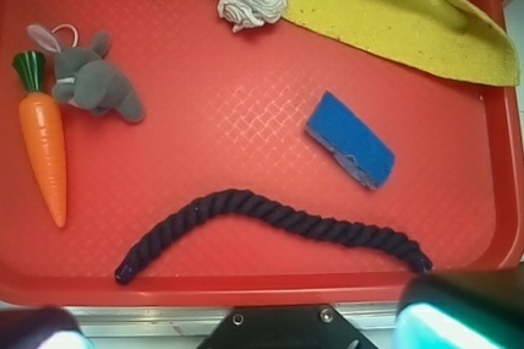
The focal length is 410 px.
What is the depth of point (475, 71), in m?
0.300
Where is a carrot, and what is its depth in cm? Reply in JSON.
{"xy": [45, 152], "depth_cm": 27.1}
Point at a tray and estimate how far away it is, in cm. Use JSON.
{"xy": [243, 274], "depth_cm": 28.4}
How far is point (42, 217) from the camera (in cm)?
28.7
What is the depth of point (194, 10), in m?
0.306
